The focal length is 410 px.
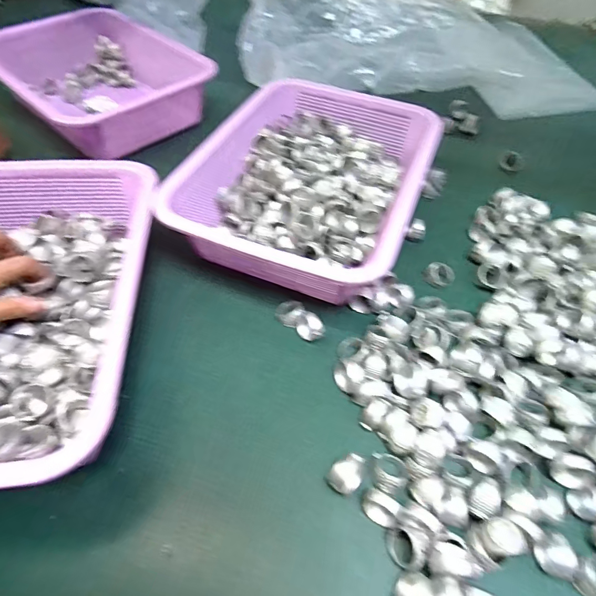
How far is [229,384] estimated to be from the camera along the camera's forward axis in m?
0.347

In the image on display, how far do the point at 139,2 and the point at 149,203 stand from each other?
0.632 metres

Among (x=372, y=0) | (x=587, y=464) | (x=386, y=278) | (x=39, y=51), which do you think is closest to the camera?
(x=587, y=464)

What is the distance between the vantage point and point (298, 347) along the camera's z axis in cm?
37.2

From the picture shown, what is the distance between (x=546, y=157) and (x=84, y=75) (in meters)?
0.711

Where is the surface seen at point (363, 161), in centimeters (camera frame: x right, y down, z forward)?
(7.6, -15.7, 46.6)

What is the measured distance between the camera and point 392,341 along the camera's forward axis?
36.0 cm

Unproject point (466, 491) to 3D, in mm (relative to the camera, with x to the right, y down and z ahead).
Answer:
(116, 133, 280)

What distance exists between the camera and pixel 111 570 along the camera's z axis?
10.35 inches

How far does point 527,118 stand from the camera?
25.05 inches

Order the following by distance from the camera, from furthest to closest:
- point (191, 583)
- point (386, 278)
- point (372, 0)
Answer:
point (372, 0), point (386, 278), point (191, 583)

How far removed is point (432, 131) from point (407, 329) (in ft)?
0.794

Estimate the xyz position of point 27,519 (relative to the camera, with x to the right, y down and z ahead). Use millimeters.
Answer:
(-184, 150, 276)

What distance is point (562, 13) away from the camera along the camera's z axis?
1.606m

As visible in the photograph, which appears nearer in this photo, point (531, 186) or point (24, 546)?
point (24, 546)

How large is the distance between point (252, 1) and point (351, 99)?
0.391 meters

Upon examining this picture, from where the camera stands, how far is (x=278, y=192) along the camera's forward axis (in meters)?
0.439

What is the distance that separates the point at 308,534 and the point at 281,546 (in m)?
0.020

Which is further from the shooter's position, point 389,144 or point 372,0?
point 372,0

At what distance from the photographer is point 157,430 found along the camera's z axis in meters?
0.319

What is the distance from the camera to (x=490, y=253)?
0.428m

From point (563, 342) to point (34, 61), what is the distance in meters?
0.772
